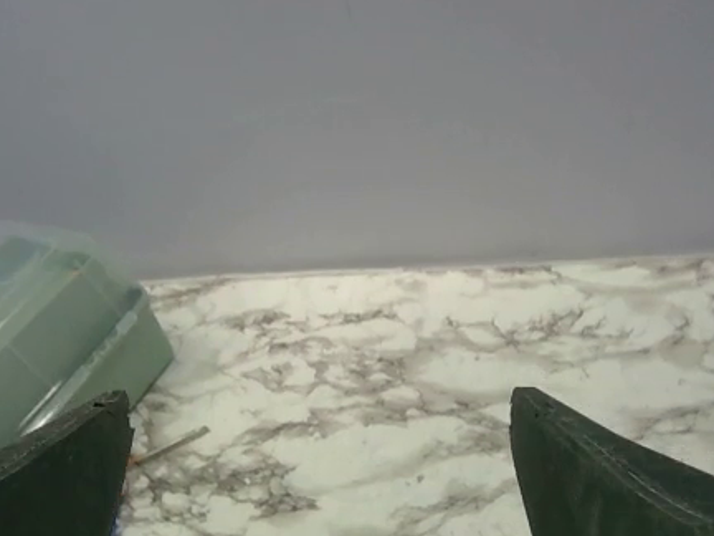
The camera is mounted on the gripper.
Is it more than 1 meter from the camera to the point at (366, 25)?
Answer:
No.
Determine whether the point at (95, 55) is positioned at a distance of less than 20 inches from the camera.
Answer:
No.
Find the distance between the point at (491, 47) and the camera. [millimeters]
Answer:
Approximately 618 millimeters.
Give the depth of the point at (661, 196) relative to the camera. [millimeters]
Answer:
Approximately 688 millimeters.
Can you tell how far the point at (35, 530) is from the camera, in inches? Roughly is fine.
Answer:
Approximately 4 inches.
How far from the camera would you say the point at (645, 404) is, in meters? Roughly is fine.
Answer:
Approximately 0.60 meters.
